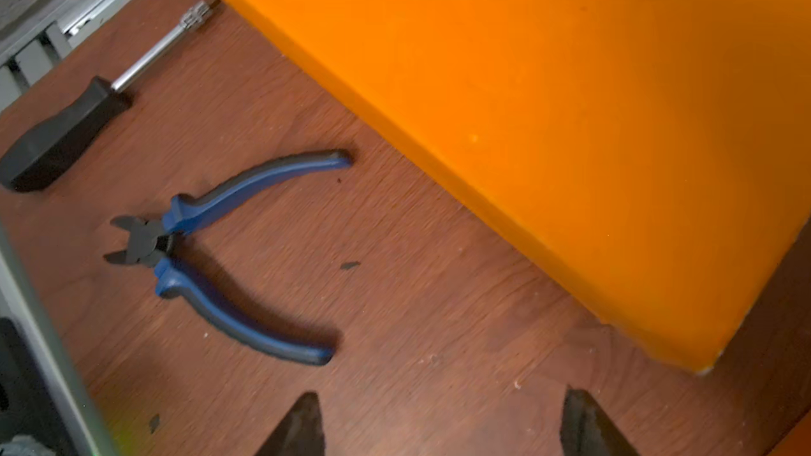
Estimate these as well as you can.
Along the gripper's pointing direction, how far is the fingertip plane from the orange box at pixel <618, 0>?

0.082 m forward.

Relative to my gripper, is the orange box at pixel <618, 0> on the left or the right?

It's right for the orange box at pixel <618, 0>.

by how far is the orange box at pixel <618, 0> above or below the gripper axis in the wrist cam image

Shift 0.074 m up to line up.

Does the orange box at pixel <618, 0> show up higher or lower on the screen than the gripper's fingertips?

The orange box at pixel <618, 0> is higher in the shot.

